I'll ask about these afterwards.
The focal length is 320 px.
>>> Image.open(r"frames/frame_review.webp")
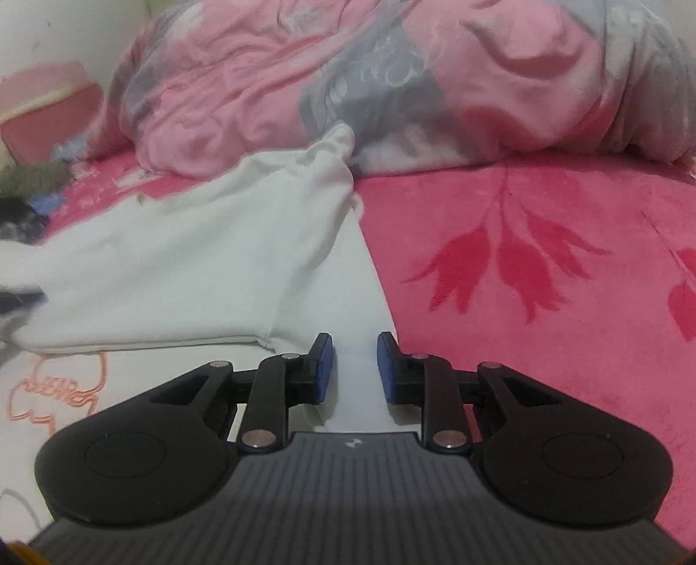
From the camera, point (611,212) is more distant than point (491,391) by 5.3 inches.
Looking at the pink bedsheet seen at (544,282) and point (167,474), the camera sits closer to point (167,474).
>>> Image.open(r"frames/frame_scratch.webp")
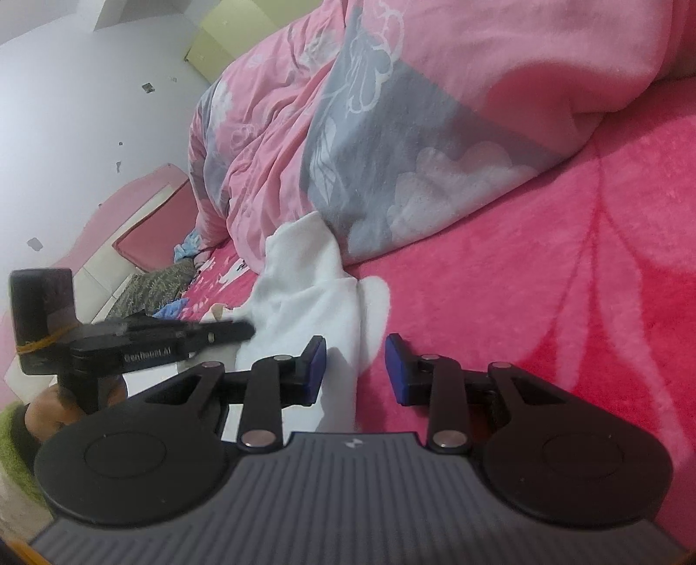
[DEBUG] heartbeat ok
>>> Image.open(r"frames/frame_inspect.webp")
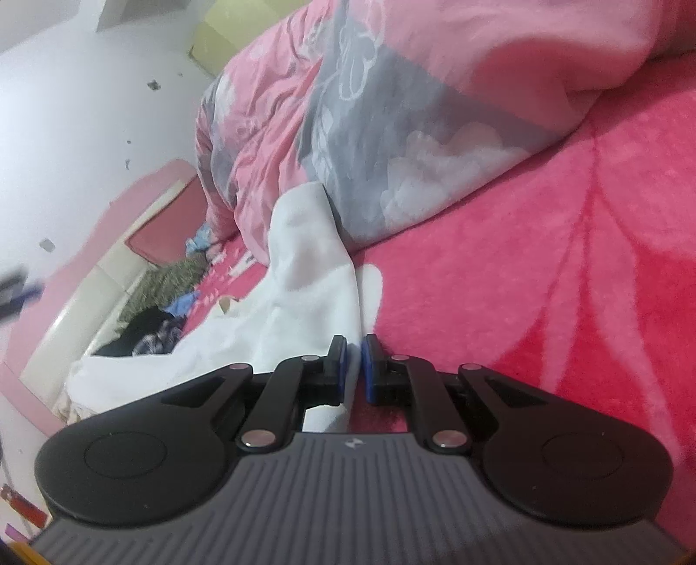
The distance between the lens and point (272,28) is 21.5 inches.
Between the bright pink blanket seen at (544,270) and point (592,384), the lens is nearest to point (592,384).
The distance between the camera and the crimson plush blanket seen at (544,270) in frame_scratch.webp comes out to 4.6 inches.
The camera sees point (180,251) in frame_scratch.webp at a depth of 44.9 inches.
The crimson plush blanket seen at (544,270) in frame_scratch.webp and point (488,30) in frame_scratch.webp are 4.6 inches apart.
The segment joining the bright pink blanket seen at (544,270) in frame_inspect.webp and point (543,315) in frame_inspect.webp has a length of 0.8 inches.
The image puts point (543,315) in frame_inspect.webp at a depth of 3.8 inches.
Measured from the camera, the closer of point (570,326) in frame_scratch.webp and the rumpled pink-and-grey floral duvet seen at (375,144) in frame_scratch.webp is point (570,326) in frame_scratch.webp.
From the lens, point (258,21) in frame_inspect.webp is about 58.5 inches away.
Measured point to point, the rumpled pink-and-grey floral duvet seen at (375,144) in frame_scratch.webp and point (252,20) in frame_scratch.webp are 80.0 inches apart.
